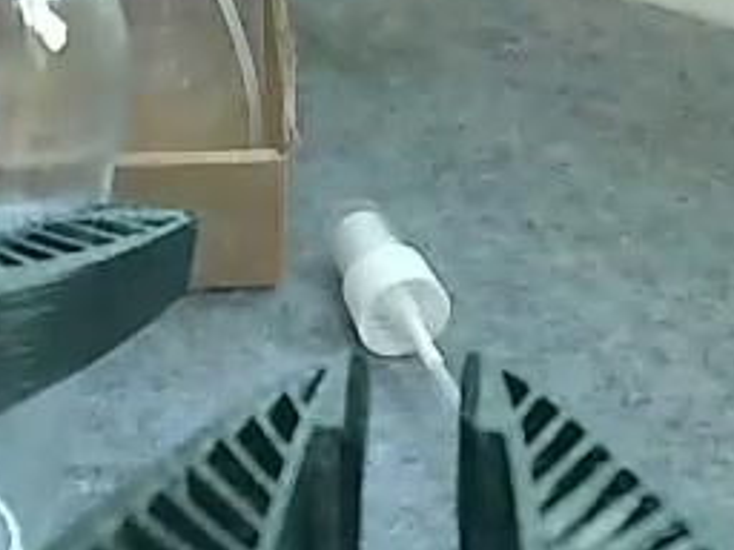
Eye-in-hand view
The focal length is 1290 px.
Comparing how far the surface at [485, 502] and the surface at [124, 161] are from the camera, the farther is the surface at [124, 161].
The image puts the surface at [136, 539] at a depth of 102 mm.
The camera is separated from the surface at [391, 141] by 390 mm.
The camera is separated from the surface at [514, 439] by 114 mm.
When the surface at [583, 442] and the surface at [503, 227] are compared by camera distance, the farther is the surface at [503, 227].
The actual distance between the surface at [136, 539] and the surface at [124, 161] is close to 208 mm.
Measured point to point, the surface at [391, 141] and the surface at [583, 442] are 283 mm apart.
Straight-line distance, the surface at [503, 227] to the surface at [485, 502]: 246 mm.
